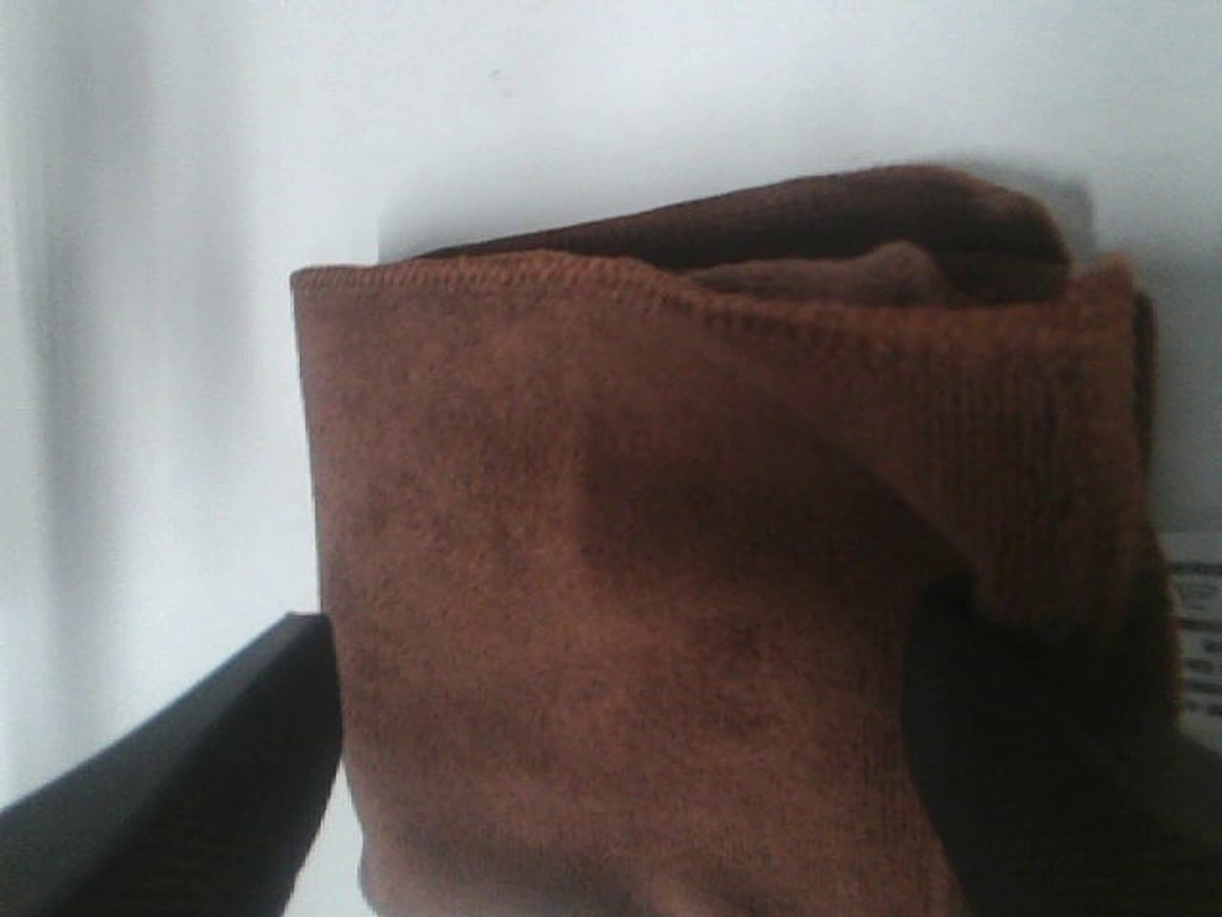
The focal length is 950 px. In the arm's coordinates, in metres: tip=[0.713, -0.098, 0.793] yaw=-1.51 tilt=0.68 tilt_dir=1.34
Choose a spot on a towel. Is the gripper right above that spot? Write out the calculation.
Towel: pixel (671, 572)
Going straight down, the gripper lands at: (703, 621)
Offset right in the picture ~ -0.006 m
Offset up in the picture ~ 0.006 m
Picture right, in the arm's axes = (cos(yaw), sin(yaw)) = (cos(-1.51), sin(-1.51)) = (0.061, -0.998)
Picture up, in the arm's axes = (-sin(yaw), cos(yaw)) = (0.998, 0.061)
Move = offset right * picture right + offset up * picture up = -0.006 * (0.061, -0.998) + 0.006 * (0.998, 0.061) = (0.006, 0.006) m
Target = tip + move = (0.713, -0.098) + (0.006, 0.006) = (0.719, -0.092) m
Length of the move = sqrt(0.006**2 + 0.006**2) = 0.008 m
Lined up (within 0.02 m)? 0.008 < 0.02, so yes
